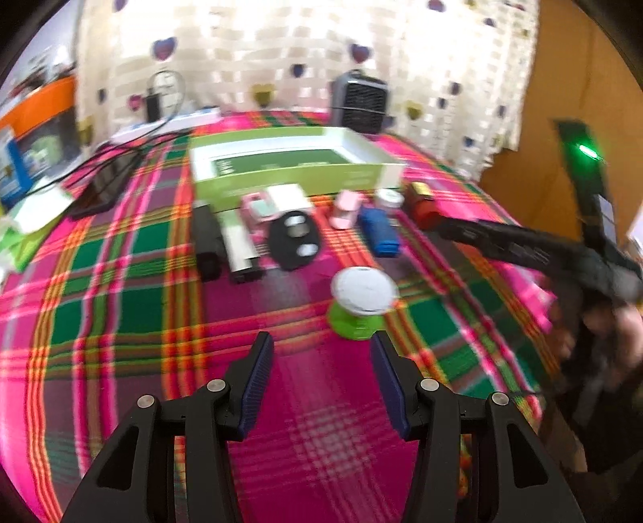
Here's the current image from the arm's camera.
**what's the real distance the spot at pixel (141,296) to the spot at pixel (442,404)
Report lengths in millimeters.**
Around 181 mm.

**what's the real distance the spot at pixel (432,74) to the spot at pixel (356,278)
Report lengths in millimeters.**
Around 829 mm.

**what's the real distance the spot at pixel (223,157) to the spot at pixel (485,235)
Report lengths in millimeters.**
Around 316 mm.

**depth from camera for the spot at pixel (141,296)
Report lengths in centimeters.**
Around 13.9 cm.

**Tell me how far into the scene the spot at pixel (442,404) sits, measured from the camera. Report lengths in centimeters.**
Around 6.3 cm.

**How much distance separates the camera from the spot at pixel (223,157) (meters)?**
Around 0.292 m.

